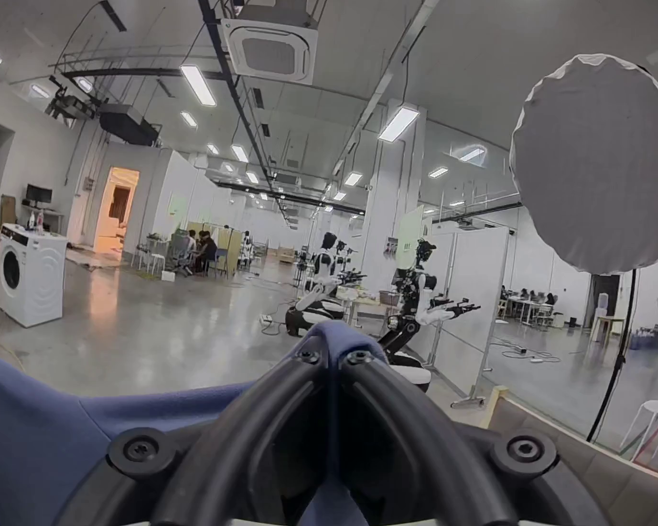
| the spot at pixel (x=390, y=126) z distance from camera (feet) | 13 |
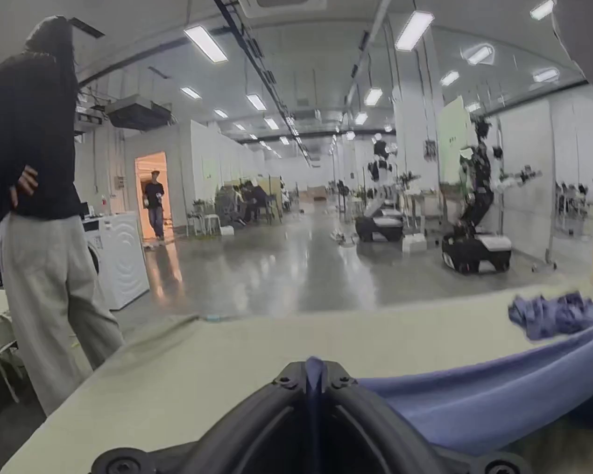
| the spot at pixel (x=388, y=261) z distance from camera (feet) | 10 |
